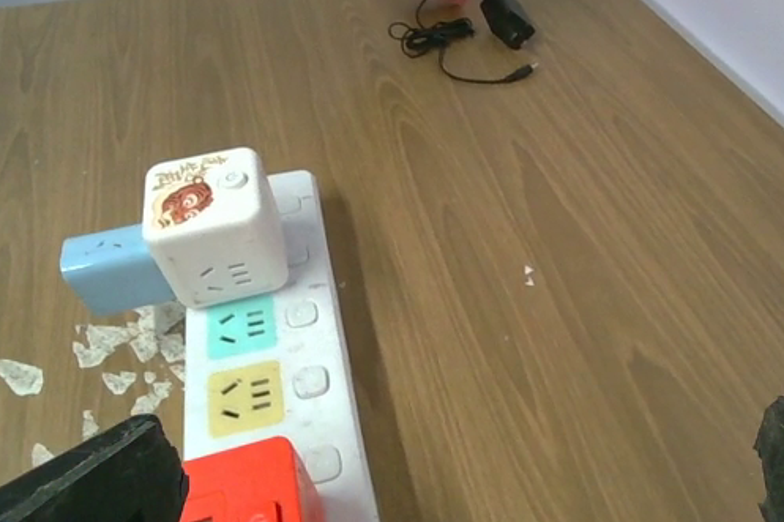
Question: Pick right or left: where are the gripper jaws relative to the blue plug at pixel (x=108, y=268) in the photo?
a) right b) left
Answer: a) right

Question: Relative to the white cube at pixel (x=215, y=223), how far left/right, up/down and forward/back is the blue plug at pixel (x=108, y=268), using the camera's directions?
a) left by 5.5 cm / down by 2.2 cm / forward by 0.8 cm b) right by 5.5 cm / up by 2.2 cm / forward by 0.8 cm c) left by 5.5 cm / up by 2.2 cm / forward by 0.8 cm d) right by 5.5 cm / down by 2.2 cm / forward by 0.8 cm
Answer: a) left by 5.5 cm / down by 2.2 cm / forward by 0.8 cm

